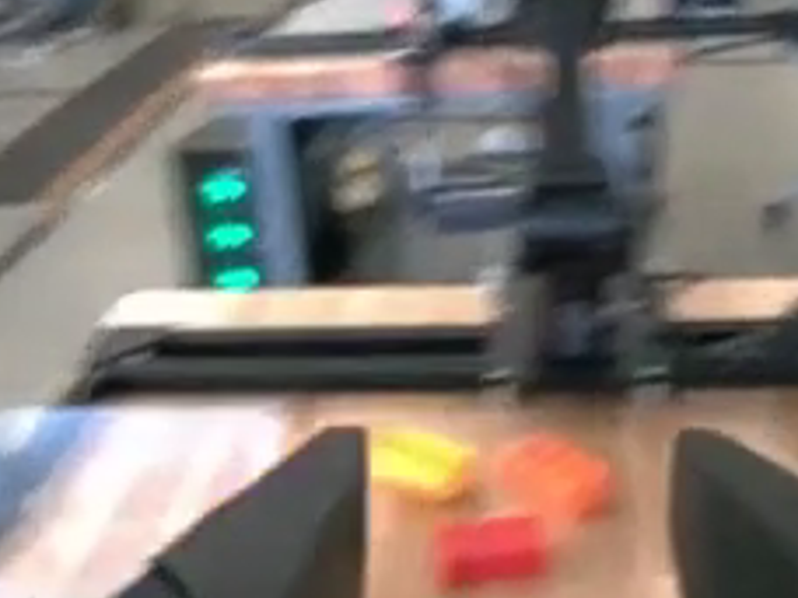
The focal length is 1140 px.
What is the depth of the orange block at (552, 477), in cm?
70.9
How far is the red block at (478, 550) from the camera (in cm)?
62.8
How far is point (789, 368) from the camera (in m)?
0.793
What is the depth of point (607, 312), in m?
0.807
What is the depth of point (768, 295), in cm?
87.9
